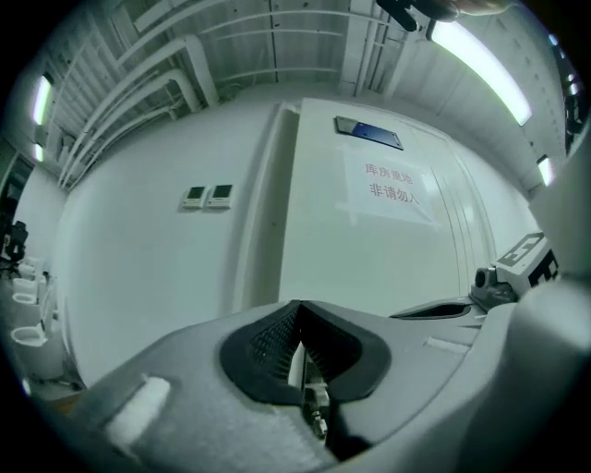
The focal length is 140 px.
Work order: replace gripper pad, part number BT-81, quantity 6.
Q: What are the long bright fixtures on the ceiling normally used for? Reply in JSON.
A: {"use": "lighting the room"}
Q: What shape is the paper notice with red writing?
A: The paper notice is rectangular.
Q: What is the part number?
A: The part number is BT-81.
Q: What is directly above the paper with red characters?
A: A dark blue sign plate.
Q: Which of these two is further from the camera: pixel [411, 194], the door at [369, 248]?
A: That's pixel [411, 194].
Q: What distance separates pixel [186, 255] from the camera?
A: The depth is 0.342 m.
